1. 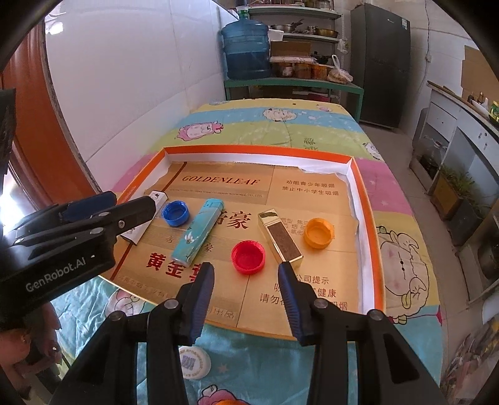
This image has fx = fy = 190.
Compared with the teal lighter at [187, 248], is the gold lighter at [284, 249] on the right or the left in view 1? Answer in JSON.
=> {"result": "right"}
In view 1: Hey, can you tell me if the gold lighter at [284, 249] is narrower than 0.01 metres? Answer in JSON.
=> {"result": false}
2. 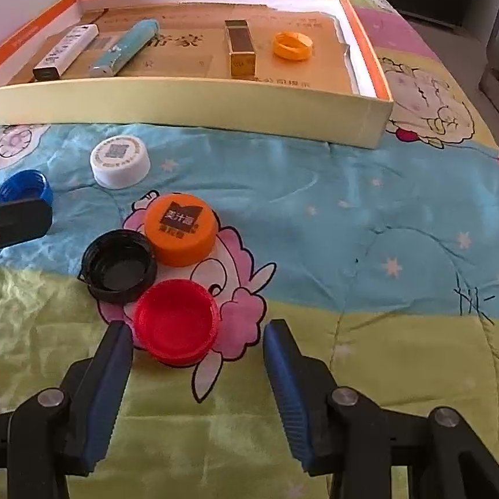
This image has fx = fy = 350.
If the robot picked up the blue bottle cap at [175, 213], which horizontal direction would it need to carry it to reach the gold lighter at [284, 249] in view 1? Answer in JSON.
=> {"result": "right"}
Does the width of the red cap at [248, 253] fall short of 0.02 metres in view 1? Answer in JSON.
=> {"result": false}
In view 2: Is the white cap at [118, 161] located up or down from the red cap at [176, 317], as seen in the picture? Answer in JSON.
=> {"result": "up"}
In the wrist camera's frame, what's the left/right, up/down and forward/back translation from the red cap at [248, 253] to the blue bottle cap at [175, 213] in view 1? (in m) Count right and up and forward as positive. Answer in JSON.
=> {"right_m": -0.086, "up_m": 0.039, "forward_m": 0.040}
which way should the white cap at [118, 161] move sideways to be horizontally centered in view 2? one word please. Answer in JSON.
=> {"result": "right"}
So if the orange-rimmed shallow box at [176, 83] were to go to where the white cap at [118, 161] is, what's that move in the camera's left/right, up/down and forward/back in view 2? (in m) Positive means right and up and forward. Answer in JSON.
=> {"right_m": -0.028, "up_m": -0.043, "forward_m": -0.005}
